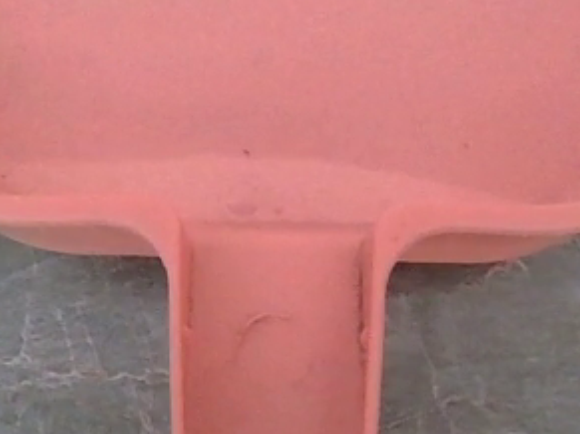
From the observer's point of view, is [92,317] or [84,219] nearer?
[84,219]

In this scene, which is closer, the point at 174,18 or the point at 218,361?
the point at 218,361

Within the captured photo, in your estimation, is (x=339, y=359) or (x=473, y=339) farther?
(x=473, y=339)

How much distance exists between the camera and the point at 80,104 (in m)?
0.133

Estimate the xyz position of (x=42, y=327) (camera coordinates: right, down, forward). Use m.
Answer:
(-0.046, 0.021, 0.144)

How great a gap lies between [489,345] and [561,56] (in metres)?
0.052

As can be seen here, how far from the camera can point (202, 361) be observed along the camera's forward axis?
3.54 inches

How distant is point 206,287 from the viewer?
0.301 ft

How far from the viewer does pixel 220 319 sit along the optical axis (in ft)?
0.298

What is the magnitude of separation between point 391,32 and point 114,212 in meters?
0.069

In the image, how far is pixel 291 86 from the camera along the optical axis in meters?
0.135

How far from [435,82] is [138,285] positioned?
0.212 feet

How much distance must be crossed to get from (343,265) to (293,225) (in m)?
0.037

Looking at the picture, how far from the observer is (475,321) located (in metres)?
0.144

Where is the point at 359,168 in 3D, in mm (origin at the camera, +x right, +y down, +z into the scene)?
(12, -8, 132)

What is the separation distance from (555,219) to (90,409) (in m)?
0.092

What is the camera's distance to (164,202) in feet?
0.423

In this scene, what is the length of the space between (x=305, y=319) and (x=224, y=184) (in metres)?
0.045

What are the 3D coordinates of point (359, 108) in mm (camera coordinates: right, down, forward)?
(12, -18, 134)

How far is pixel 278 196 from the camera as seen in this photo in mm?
130

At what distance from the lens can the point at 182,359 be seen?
0.089 metres
